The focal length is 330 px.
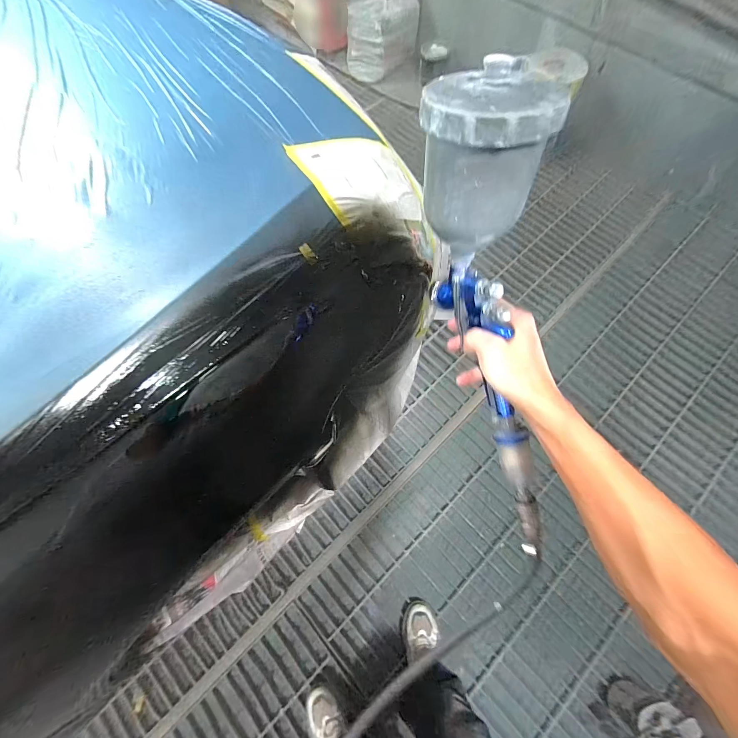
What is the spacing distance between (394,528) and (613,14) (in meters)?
1.896

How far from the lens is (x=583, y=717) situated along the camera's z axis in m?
0.879

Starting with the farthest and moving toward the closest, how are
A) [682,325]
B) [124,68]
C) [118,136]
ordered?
[682,325]
[124,68]
[118,136]

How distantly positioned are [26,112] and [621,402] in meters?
1.649

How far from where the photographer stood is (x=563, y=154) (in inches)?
54.33

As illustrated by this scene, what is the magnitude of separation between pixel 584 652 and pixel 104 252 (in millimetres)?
1415

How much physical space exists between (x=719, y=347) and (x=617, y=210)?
650 millimetres

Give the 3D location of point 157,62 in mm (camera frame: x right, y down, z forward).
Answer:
(-373, -540, 586)

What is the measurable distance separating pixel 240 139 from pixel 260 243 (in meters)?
0.237

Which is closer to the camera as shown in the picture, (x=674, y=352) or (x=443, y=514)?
(x=443, y=514)

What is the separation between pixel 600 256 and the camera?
52.43 inches

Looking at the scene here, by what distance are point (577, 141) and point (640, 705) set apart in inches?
76.07

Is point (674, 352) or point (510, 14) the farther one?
point (510, 14)

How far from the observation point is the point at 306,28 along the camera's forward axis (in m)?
1.750

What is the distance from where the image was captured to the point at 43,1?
2.108ft

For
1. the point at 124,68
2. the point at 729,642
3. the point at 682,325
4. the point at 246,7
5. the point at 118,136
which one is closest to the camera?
the point at 729,642

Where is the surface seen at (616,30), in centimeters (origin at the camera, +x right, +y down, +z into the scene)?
(86.4, -118.1, 116.3)

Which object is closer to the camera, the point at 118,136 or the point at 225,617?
the point at 118,136

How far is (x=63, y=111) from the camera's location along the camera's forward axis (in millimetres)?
505

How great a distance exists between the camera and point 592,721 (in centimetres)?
87.4

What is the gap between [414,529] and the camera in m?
1.090

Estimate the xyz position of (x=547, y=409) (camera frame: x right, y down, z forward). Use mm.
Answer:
(159, 36, 297)

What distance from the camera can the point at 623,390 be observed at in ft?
3.896
